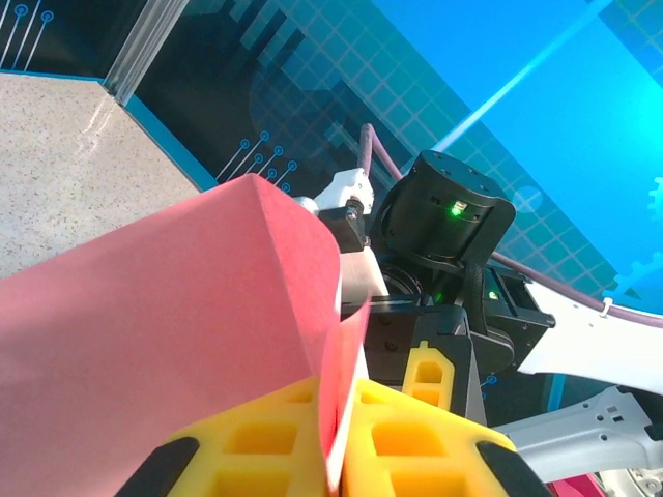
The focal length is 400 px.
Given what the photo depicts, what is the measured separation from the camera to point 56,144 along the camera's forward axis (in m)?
0.54

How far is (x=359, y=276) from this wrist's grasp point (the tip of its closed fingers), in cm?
12.2

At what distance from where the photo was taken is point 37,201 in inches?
18.35

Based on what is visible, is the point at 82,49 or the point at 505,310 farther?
the point at 82,49

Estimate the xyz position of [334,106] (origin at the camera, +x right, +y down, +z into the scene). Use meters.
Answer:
(0.004, -0.240, 0.682)

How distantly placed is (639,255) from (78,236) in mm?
791

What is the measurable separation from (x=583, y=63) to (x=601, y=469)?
513 millimetres

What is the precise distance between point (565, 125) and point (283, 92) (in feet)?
1.48

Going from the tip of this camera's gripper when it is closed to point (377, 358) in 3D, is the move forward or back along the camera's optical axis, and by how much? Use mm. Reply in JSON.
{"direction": "forward", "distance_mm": 117}

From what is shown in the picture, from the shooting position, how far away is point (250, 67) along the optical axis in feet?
2.31

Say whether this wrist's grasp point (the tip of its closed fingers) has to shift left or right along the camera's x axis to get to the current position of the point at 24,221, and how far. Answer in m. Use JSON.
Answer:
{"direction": "left", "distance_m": 0.339}

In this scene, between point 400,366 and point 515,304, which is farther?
point 515,304

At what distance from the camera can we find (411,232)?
0.25 meters

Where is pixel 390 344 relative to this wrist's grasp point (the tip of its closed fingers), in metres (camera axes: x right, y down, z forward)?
(0.028, 0.014, 0.110)

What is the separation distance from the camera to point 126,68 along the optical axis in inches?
29.39

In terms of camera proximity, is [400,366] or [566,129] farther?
[566,129]

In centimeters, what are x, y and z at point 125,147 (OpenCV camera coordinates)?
(-32.9, -16.1, 64.1)

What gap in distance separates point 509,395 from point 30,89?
3.010ft

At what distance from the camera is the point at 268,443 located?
0.07 m

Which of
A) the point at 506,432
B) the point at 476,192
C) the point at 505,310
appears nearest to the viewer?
the point at 476,192

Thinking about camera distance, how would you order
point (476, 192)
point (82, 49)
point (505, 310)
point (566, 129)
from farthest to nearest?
point (82, 49)
point (566, 129)
point (505, 310)
point (476, 192)

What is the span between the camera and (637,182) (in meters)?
0.59

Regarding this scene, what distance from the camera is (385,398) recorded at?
0.253 ft

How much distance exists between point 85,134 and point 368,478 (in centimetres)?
68.9

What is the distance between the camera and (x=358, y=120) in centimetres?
67.7

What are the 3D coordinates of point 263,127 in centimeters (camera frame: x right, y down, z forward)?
(-12.3, -21.8, 73.1)

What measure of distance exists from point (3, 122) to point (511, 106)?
695mm
